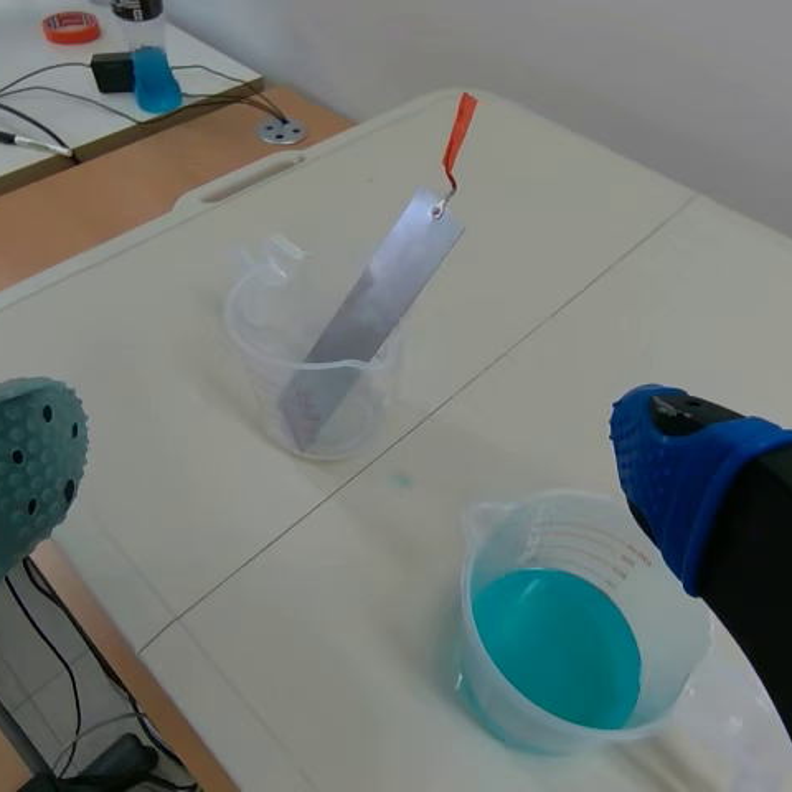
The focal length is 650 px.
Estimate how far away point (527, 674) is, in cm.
29.1
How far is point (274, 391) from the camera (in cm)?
31.5
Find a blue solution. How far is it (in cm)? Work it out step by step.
Location: (558, 639)
Edge pixels: (498, 579), (630, 711)
Apparent size = sqrt((630 - 498)**2 + (711 - 579)**2) = 187 px
Actual size ~ 7.9 cm
Distance = focal length * actual size / apparent size = 650 * 7.9 / 187 = 27.5 cm
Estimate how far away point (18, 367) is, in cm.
39.5
